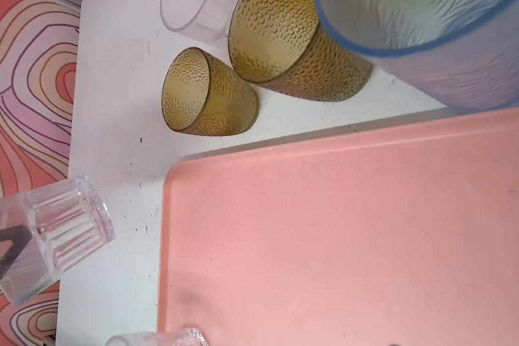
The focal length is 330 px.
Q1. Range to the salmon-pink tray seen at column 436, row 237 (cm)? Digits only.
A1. 22.2

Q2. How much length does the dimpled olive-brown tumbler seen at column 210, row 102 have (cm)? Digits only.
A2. 9.3

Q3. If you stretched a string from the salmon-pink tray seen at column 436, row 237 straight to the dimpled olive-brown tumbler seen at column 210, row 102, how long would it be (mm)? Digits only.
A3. 192

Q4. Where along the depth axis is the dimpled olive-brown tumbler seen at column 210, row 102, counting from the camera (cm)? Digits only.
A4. 28.7

